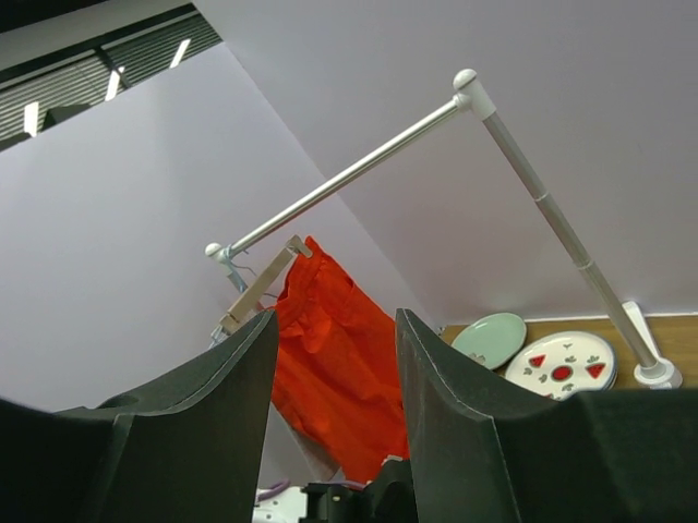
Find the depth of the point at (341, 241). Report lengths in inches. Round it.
44 in

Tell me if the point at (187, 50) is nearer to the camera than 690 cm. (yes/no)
Yes

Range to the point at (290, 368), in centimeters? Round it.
73 cm

